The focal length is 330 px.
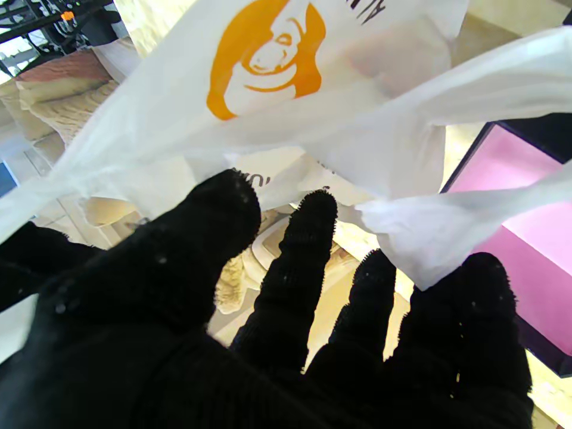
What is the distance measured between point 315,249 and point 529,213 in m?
0.194

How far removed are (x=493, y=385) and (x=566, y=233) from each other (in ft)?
0.600

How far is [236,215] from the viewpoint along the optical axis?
7.4cm

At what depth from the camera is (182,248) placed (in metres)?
0.063

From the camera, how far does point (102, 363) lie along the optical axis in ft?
0.165

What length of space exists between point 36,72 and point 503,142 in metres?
1.084

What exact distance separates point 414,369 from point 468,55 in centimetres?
19.4

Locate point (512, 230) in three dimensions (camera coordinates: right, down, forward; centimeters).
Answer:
(18.0, 1.3, 24.4)

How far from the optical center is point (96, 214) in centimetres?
57.3

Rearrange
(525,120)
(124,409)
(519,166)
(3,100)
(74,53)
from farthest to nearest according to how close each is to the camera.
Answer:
(74,53) → (3,100) → (519,166) → (525,120) → (124,409)

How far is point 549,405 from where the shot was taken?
336 millimetres

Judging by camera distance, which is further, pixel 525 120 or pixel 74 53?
pixel 74 53

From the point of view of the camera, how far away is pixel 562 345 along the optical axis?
0.647ft

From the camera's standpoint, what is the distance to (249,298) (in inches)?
18.81

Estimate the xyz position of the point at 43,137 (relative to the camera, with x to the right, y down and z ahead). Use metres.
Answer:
(-0.523, -0.166, 0.750)

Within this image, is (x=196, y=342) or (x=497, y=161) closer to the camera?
(x=196, y=342)

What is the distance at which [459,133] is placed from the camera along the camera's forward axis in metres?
0.232

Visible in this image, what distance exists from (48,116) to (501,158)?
3.042ft

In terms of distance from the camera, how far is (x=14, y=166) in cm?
68.8

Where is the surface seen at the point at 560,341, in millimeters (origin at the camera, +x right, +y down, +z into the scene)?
(183, 85, 199)

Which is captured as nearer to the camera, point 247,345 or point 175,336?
point 175,336

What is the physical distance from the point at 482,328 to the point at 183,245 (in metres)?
0.096

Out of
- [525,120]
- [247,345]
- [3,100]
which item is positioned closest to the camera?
[247,345]
